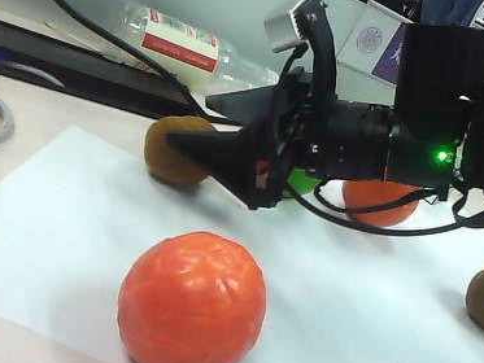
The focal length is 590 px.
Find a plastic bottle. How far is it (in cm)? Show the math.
Pixel: (204, 60)
Endpoints: (178, 78), (206, 31)
Size in the image = √((206 − 178)² + (78 − 31)²) = 55 px
Real size ≈ 6.2 cm
Depth = focal length × real size ÷ size in the image = 590 × 6.2 ÷ 55 = 66.5 cm
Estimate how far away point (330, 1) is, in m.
0.724
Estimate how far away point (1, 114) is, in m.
0.440
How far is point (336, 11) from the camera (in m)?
0.732
